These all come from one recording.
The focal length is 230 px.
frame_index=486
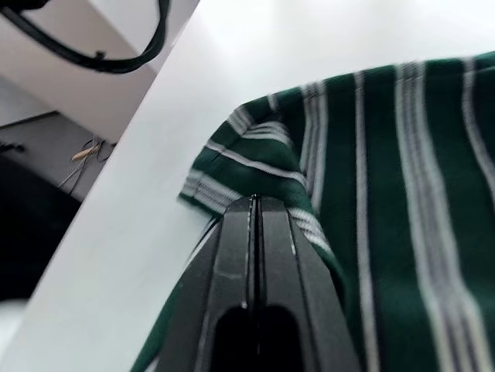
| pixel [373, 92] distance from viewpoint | 4.2 in |
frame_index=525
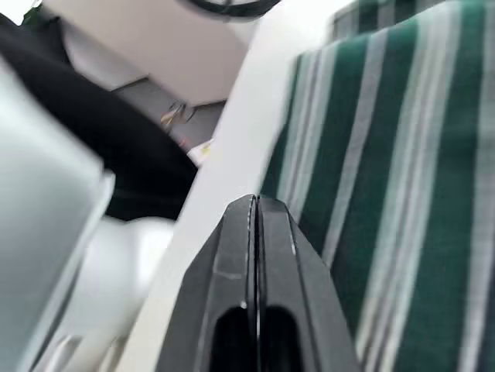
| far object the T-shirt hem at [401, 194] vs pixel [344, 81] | pixel [344, 81] |
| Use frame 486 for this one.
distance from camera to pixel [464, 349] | 2.5 in |
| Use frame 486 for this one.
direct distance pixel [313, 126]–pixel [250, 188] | 1.7 in |
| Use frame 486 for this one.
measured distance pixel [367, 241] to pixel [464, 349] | 1.5 in |
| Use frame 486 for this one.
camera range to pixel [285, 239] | 2.7 in |
